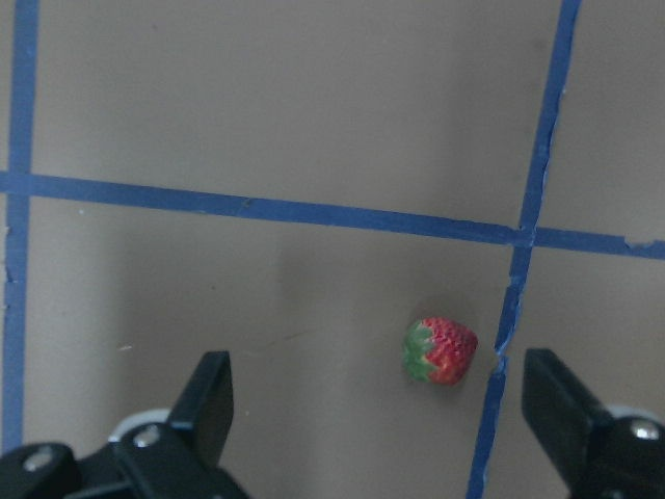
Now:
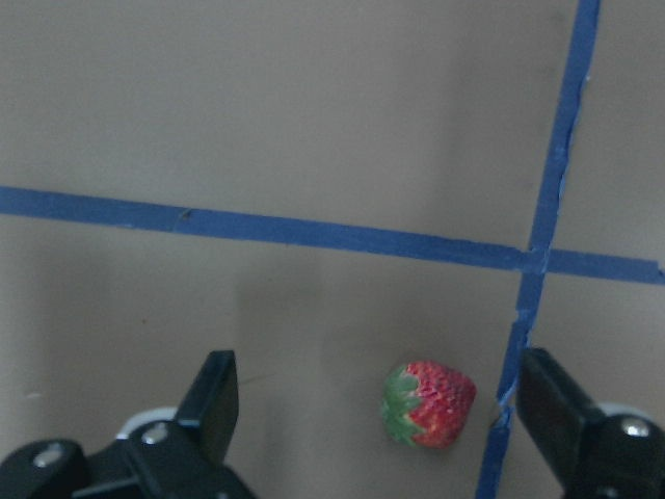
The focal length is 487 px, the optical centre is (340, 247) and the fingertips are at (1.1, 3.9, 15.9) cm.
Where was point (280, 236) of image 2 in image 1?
[321, 219]
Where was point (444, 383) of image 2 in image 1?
[452, 331]
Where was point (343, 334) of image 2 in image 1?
[370, 296]
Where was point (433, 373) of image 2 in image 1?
[443, 325]
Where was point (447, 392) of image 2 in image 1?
[455, 338]
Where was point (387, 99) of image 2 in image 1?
[404, 110]
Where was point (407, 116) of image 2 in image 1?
[421, 123]
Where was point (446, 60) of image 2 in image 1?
[451, 79]
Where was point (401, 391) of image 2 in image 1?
[418, 338]
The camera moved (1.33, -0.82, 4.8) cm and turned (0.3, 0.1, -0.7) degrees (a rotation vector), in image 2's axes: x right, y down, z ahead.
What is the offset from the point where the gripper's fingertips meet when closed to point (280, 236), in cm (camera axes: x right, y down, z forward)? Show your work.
In image 1: (321, 219)
Lens distortion: small
Without the rotation = (321, 219) rotated by (-0.3, -0.1, 0.7) degrees = (320, 221)
Shift in x = 320 − 280 = 40 px
Pixels from centre = 320 − 340 = -20 px
Depth = (focal length × move right − pixels from centre × move ahead) ÷ shift = (487 × 1.33 − (-20) × 4.8) ÷ 40 = (647.71 − (-96)) ÷ 40 = 743.71 ÷ 40 = 18.6 cm
Right of the camera = (x − centre x) × depth ÷ focal length = (280 − 340) × 18.6 ÷ 487 = -2.3 cm
Down from the camera = (y − centre y) × depth ÷ focal length = (236 − 247) × 18.6 ÷ 487 = -0.4 cm
Offset = (right, down, depth) − fingertips = (-2.3, -0.4, 18.6) − (1.1, 3.9, 15.9) = (-3.4, -4.3, 2.7) cm
Would the fingertips close on that exact spot? no
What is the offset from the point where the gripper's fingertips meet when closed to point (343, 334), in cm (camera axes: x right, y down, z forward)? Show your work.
In image 1: (370, 296)
Lens distortion: small
Without the rotation = (370, 296) rotated by (-0.3, -0.1, 0.7) degrees = (369, 299)
Shift in y = 299 − 334 = -35 px
Pixels from centre = 299 − 247 = 52 px
Depth = (focal length × move down − pixels from centre × move ahead) ÷ shift = (487 × (-0.82) − 52 × 4.8) ÷ (-35) = (-399.34 − 249.6) ÷ (-35) = -648.94 ÷ (-35) = 18.5 cm
Right of the camera = (x − centre x) × depth ÷ focal length = (343 − 340) × 18.5 ÷ 487 = 0.1 cm
Down from the camera = (y − centre y) × depth ÷ focal length = (334 − 247) × 18.5 ÷ 487 = 3.3 cm
Offset = (right, down, depth) − fingertips = (0.1, 3.3, 18.5) − (1.1, 3.9, 15.9) = (-1.0, -0.6, 2.6) cm
Would the fingertips close on that exact spot? no
